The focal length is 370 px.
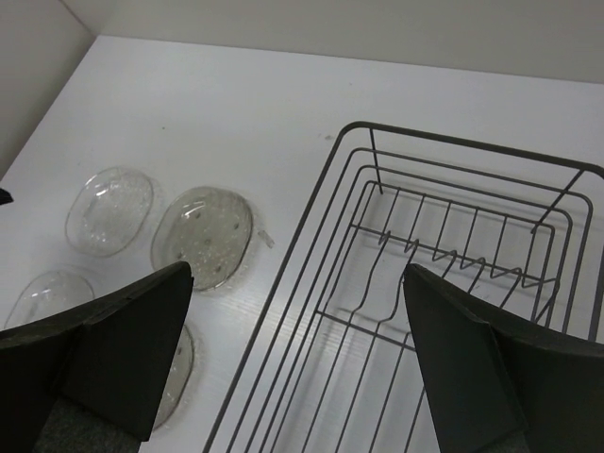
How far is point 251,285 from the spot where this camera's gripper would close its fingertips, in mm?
330

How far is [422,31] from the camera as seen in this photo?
478 millimetres

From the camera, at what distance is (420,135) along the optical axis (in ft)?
1.19

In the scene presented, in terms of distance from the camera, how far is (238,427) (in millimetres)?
404

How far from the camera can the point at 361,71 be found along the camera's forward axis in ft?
1.81

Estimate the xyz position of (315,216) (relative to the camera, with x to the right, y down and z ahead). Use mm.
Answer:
(7, -9, 481)

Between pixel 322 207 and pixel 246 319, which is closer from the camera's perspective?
pixel 246 319

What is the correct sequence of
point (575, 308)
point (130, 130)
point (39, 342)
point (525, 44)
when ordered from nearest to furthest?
point (39, 342) < point (575, 308) < point (525, 44) < point (130, 130)

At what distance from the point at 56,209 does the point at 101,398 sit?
638 mm

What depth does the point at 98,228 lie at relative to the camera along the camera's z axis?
0.56 m

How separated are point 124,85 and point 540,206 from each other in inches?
27.39

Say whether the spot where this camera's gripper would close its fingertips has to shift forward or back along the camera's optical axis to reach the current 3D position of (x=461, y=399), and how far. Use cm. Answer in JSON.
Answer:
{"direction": "back", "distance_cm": 5.7}

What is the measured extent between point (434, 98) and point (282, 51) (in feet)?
0.87

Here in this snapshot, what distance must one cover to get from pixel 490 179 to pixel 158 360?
16.83 inches

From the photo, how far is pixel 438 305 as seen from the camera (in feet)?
0.36

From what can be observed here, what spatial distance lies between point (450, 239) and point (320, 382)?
0.713ft

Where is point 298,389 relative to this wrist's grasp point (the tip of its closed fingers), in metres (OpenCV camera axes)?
(-0.007, 0.163, 0.256)

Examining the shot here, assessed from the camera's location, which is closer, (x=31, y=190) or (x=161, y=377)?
(x=161, y=377)

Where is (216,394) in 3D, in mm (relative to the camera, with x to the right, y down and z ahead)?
(-109, 198, 426)

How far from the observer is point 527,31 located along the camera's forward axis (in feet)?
1.40

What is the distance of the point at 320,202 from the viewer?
1.594 feet

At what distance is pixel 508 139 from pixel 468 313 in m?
0.44

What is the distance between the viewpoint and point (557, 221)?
0.40 m

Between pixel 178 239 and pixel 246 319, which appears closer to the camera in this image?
pixel 246 319

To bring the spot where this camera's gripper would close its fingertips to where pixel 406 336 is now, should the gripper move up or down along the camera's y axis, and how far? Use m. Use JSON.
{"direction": "down", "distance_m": 0.101}

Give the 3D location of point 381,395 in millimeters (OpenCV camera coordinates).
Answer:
(74, 177, 380)

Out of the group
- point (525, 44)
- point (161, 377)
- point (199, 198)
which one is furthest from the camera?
point (199, 198)
